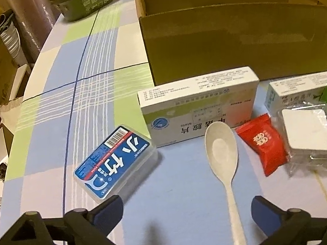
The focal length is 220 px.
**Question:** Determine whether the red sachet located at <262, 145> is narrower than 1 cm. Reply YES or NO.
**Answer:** NO

